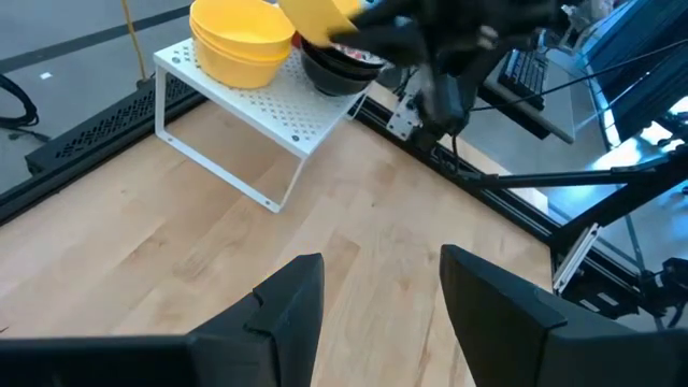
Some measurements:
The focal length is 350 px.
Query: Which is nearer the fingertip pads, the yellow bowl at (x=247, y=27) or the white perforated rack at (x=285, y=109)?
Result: white perforated rack
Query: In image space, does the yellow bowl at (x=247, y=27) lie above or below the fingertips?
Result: above
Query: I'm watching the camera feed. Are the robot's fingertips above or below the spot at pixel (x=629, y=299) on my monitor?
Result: above
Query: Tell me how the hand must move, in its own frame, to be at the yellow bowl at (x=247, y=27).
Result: left: 0.139 m, up: 0.109 m, forward: 0.398 m
